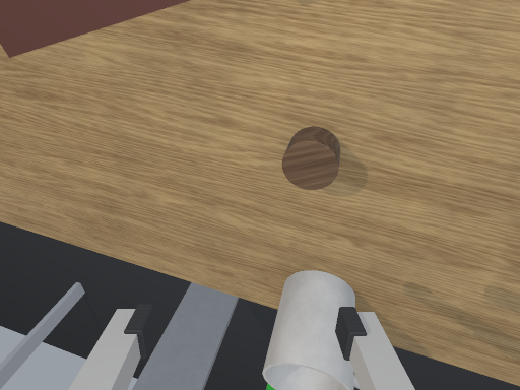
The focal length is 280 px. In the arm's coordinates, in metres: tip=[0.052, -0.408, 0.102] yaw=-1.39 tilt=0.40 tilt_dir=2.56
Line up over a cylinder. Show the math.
Cylinder: pixel (312, 158)
Going straight down, the gripper lands at: (297, 166)
Gap right in the picture ≈ 0.010 m
Gap up in the picture ≈ 0.009 m
Picture right, in the arm's axes = (cos(yaw), sin(yaw)) = (cos(-1.39), sin(-1.39)) = (0.180, -0.984)
Picture up, in the arm's axes = (-sin(yaw), cos(yaw)) = (0.984, 0.180)
Move = gap right · picture right + gap up · picture up = 0.010 · (0.180, -0.984) + 0.009 · (0.984, 0.180) = (0.011, -0.008) m
Target = tip + move = (0.052, -0.408) + (0.011, -0.008) = (0.063, -0.416) m
Distance to move = √(0.011² + (-0.008)²) = 0.014 m
Lined up already (within 0.02 m)? 0.014 < 0.02, so yes
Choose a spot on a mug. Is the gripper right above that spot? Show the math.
Mug: pixel (310, 335)
Going straight down, the gripper lands at: (297, 166)
Gap right in the picture ≈ 0.039 m
Gap up in the picture ≈ -0.150 m
Picture right, in the arm's axes = (cos(yaw), sin(yaw)) = (cos(-1.39), sin(-1.39)) = (0.180, -0.984)
Picture up, in the arm's axes = (-sin(yaw), cos(yaw)) = (0.984, 0.180)
Move = gap right · picture right + gap up · picture up = 0.039 · (0.180, -0.984) + (-0.150) · (0.984, 0.180) = (-0.141, -0.065) m
Target = tip + move = (0.052, -0.408) + (-0.141, -0.065) = (-0.089, -0.473) m
Distance to move = √((-0.141)² + (-0.065)²) = 0.155 m
Lined up (within 0.02 m)? 0.155 ≥ 0.02, so no
